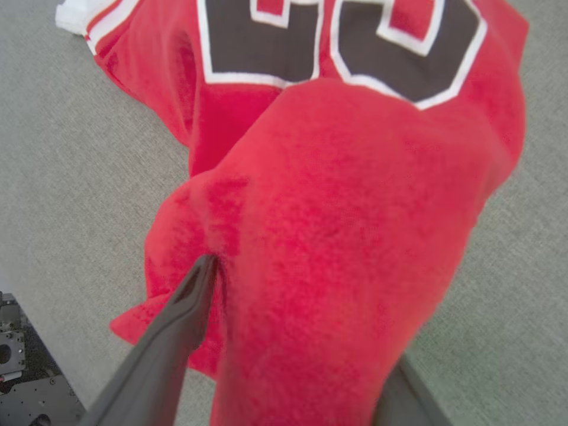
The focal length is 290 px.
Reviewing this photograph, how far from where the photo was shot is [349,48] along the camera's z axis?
8.1 cm

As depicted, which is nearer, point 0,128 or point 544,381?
point 544,381

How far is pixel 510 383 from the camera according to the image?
0.130 meters

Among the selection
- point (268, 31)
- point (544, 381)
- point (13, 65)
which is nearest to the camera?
point (268, 31)

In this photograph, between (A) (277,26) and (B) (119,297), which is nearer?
(A) (277,26)

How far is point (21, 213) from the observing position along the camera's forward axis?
0.548 ft

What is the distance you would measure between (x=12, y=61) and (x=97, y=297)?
0.190 m

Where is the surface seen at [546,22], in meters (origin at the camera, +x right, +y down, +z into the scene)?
(0.168, -0.122, 0.186)

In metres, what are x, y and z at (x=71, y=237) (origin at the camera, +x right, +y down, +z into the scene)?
(-0.122, 0.014, 0.158)

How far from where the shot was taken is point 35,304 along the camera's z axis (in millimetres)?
156

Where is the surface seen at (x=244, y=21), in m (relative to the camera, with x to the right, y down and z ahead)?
(-0.011, -0.053, 0.080)

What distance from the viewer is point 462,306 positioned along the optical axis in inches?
5.41

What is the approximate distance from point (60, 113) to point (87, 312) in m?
0.127

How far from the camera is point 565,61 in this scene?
17.5cm

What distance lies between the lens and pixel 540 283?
13.9 cm

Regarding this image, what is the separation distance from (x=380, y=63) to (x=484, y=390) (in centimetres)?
14.2

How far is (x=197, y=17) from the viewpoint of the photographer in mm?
77

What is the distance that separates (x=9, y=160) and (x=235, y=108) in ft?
0.619

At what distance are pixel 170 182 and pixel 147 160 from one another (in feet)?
0.068

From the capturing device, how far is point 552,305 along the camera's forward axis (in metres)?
0.137

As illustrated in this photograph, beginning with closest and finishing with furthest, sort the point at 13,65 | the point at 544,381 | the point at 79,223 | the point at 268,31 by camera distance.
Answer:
the point at 268,31 < the point at 544,381 < the point at 79,223 < the point at 13,65

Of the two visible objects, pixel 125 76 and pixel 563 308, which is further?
pixel 125 76

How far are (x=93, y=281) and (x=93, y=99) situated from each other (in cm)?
11.4
